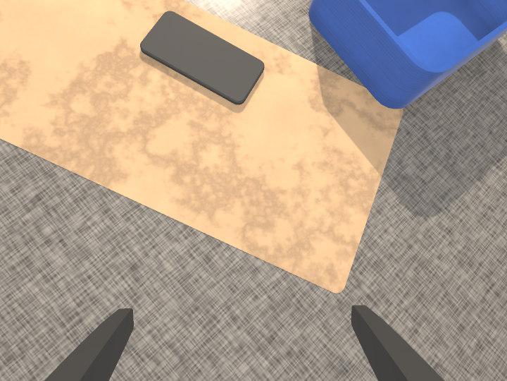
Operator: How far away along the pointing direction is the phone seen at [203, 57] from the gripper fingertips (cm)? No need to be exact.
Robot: roughly 33 cm
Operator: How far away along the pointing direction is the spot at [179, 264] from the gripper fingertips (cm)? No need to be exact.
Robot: roughly 22 cm
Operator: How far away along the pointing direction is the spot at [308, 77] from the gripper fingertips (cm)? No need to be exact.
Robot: roughly 34 cm
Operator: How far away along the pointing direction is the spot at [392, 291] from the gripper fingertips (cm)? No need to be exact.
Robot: roughly 23 cm
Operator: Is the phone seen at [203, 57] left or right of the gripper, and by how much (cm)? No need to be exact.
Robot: left 5 cm
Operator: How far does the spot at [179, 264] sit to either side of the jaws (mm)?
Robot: left 71 mm
